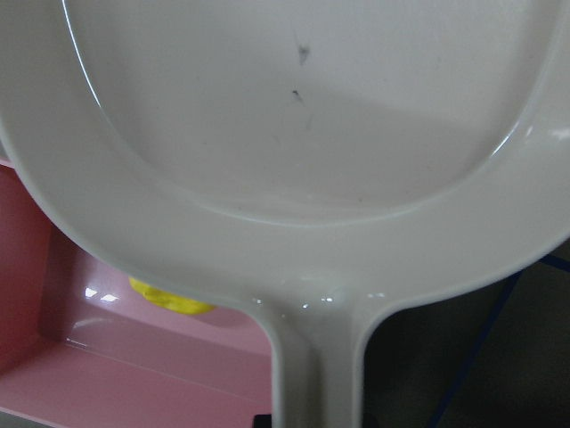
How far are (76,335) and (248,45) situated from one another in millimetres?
431

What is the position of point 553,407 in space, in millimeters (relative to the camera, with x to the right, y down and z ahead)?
(298, 213, 458)

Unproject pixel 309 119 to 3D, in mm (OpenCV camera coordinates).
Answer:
(10, -39, 170)

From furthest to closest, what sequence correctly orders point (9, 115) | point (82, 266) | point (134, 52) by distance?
point (82, 266)
point (134, 52)
point (9, 115)

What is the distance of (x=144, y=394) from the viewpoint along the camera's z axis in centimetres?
44.6

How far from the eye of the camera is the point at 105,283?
1.483 feet

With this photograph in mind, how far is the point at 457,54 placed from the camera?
0.164 m

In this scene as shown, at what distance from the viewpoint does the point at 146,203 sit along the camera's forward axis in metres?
0.169

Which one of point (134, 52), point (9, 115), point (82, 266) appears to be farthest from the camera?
point (82, 266)

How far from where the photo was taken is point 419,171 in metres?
0.172

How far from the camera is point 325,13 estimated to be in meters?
0.162

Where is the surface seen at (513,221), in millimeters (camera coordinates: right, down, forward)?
(83, 2, 151)

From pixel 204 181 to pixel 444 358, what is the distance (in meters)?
0.387

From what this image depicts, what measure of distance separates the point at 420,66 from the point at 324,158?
0.171 feet

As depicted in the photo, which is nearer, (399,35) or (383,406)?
(399,35)

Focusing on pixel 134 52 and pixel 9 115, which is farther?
pixel 134 52

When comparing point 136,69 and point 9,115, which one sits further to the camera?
point 136,69

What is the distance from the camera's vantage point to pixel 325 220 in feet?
0.573

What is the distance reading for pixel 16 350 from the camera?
445 mm

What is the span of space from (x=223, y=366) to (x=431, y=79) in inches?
15.66

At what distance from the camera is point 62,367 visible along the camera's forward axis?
448 millimetres

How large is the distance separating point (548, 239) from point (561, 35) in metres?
0.081

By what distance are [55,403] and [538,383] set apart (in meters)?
0.507
